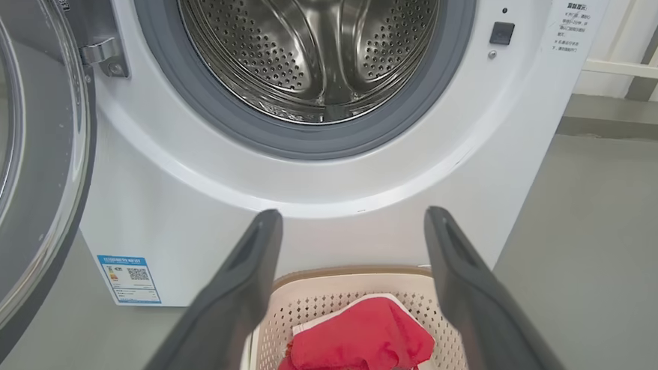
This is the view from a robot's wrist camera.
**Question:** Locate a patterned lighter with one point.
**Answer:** no patterned lighter visible

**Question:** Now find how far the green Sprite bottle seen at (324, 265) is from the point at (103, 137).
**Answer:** no green Sprite bottle in view

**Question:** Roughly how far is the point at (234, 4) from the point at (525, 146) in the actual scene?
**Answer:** 0.521 metres

